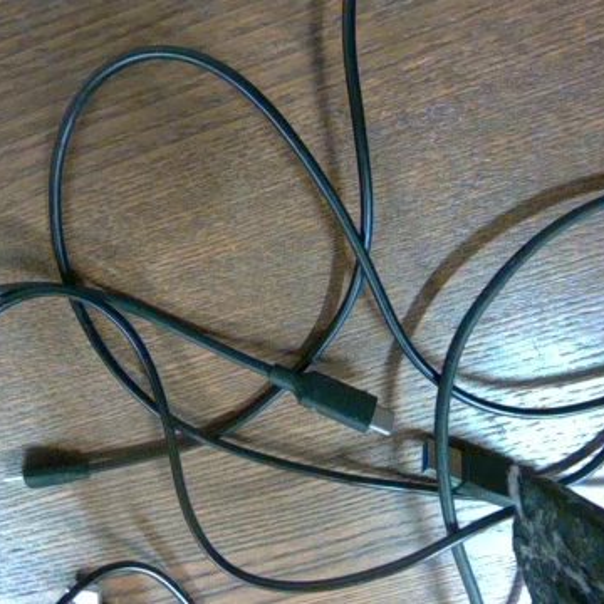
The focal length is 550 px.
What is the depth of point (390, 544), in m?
0.200
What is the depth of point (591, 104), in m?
0.159
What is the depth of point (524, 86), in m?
0.158
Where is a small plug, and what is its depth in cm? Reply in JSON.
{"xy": [351, 405], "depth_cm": 17.4}
